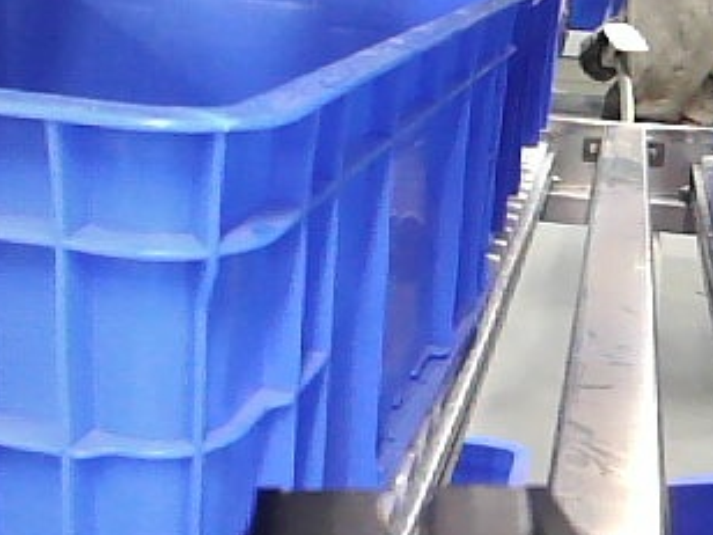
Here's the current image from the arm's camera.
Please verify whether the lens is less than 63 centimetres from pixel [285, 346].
yes
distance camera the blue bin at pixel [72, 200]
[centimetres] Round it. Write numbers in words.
twenty-four centimetres
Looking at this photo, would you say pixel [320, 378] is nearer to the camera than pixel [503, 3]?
yes
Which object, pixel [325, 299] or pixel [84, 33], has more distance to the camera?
pixel [84, 33]
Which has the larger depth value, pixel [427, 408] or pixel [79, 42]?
pixel [79, 42]
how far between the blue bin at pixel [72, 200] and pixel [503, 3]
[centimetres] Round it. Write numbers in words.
thirty-one centimetres
